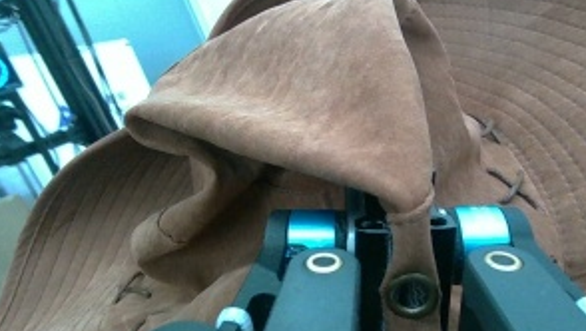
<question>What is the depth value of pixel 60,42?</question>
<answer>Roughly 1.36 m.</answer>
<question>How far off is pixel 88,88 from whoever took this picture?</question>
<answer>Roughly 1.40 m.</answer>
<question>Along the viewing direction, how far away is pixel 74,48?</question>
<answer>Roughly 1.39 m.</answer>
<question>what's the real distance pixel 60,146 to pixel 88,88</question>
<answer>Roughly 0.19 m.</answer>
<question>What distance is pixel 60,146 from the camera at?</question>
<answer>Roughly 1.37 m.</answer>
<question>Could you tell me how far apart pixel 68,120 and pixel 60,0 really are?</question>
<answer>Roughly 0.36 m.</answer>
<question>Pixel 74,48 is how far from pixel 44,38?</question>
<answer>Roughly 0.08 m.</answer>
